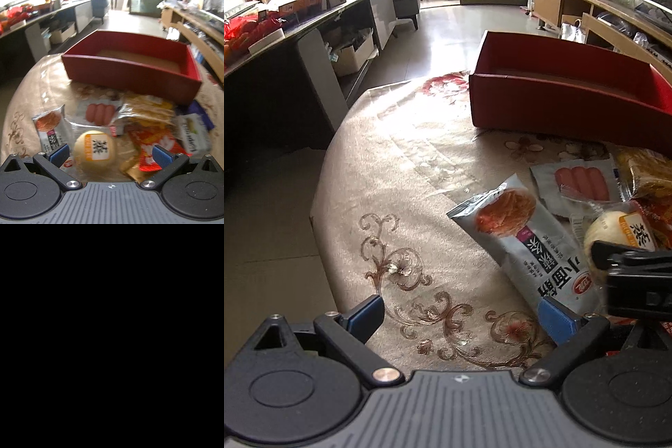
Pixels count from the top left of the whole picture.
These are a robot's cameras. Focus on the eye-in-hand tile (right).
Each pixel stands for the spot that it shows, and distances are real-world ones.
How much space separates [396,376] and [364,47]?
3.209 ft

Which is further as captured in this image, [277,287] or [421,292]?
[277,287]

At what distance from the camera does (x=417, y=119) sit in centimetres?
28.3

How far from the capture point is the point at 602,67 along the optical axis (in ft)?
0.936

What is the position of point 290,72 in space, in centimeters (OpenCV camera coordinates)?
(-29.8, -28.9, 35.2)

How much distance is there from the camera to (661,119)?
18.2 cm

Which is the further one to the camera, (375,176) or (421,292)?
(375,176)

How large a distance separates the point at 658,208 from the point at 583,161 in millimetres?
89

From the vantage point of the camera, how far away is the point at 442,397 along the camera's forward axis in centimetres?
4.9

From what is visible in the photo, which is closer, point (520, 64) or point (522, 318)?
point (522, 318)

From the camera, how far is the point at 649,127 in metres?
0.197

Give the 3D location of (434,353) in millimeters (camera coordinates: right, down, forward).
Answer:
(-10, 89, 160)

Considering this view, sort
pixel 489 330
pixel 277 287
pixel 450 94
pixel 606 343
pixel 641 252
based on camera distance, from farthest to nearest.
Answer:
1. pixel 277 287
2. pixel 450 94
3. pixel 489 330
4. pixel 641 252
5. pixel 606 343

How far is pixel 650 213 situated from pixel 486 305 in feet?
0.564

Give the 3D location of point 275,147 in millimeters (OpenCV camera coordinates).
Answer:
(-424, -193, 506)

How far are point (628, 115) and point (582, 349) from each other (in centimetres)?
24.4

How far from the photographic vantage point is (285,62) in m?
0.330

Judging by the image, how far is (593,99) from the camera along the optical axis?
19.6cm

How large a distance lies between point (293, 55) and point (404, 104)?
274mm

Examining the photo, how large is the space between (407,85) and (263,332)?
1.149 ft

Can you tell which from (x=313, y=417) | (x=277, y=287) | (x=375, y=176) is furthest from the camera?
(x=277, y=287)

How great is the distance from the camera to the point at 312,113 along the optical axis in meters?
0.447

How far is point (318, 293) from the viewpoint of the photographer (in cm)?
46.4
